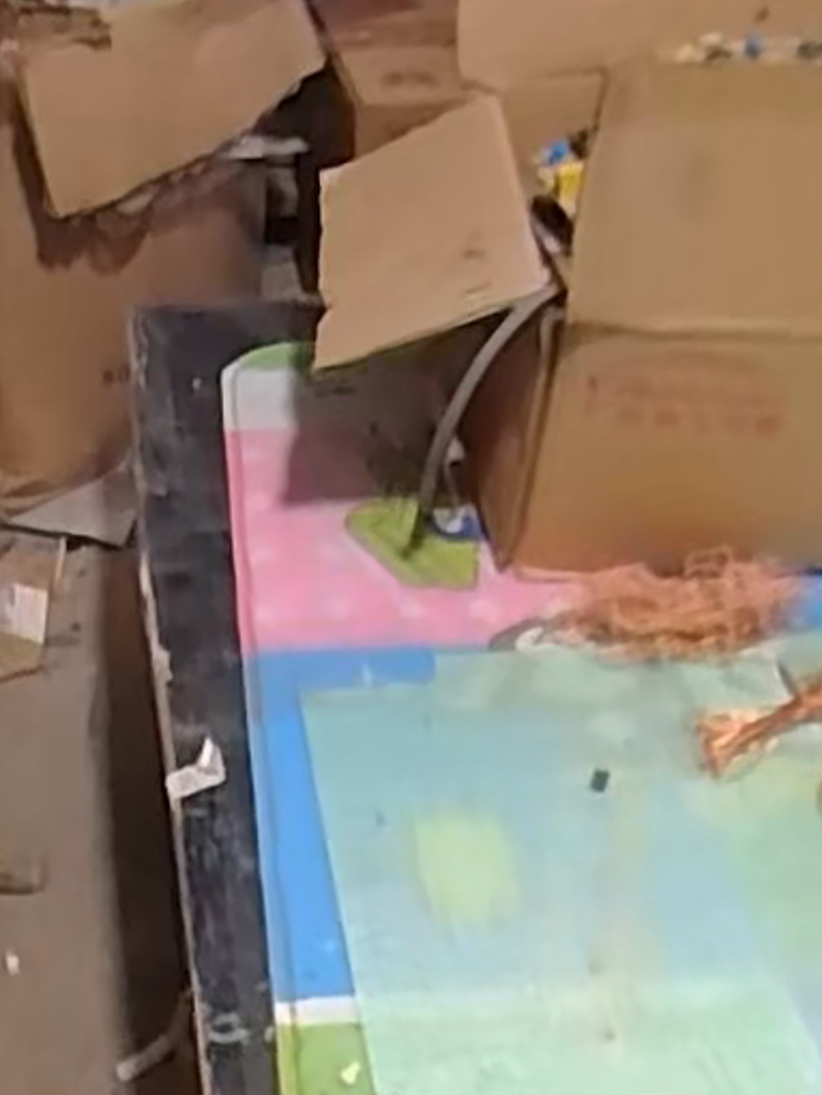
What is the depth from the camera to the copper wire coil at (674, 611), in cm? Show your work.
Edge pixels: (549, 630), (800, 590)
Real size across the line of sight ≈ 13.3 cm
Size in the image = √((800 − 549)² + (630 − 590)²) = 254 px
Focal length ≈ 1420 px
Depth = focal length × real size ÷ size in the image = 1420 × 13.3 ÷ 254 = 74.4 cm
